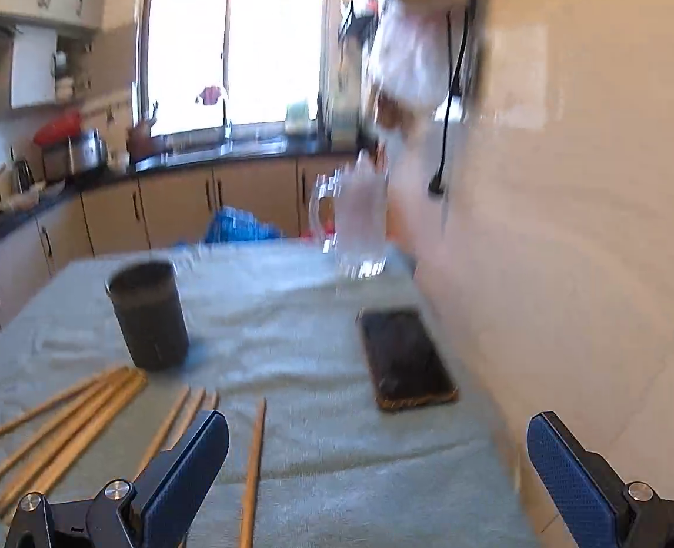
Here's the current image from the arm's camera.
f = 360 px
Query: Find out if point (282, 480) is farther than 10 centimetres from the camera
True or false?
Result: True.
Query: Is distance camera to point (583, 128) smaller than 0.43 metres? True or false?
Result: True.
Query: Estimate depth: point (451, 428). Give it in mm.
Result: About 282 millimetres.
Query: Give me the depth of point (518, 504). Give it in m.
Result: About 0.203 metres.
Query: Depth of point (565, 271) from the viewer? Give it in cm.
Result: About 34.8 centimetres.
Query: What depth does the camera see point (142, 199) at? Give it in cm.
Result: About 147.0 centimetres.
